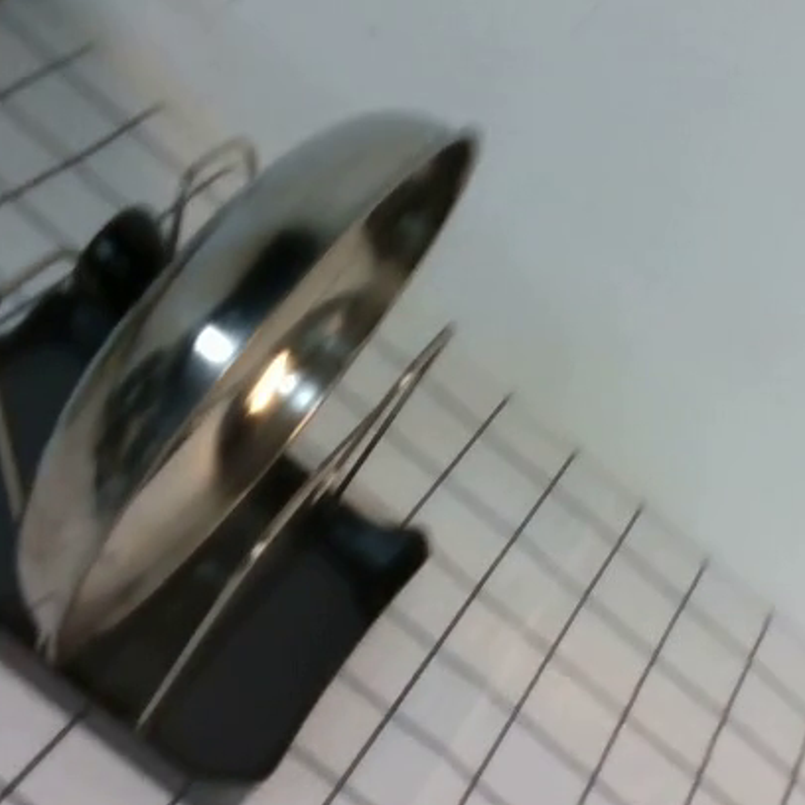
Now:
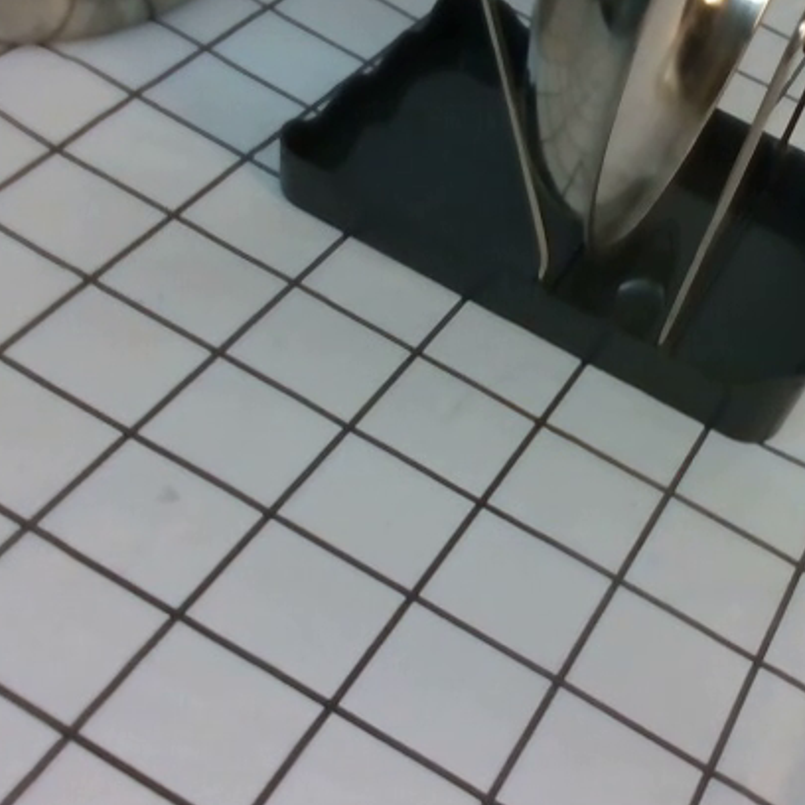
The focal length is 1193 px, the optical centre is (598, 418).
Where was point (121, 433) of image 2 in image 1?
out of view
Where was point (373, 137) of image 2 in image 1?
out of view
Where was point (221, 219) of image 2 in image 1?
out of view
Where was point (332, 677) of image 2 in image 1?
out of view
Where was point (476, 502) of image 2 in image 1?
out of view
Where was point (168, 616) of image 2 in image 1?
out of view
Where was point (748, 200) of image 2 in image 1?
[290, 545]
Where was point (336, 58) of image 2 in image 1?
out of view
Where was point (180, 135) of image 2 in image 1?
out of view
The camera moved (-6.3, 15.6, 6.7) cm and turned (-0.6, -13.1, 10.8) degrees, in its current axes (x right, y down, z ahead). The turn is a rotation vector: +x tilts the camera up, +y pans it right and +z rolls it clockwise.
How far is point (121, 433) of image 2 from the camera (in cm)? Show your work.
In image 1: out of view, so can't triangulate
Estimated depth ≈ 35.7 cm
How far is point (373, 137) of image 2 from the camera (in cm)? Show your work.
In image 1: out of view, so can't triangulate
Estimated depth ≈ 46.3 cm
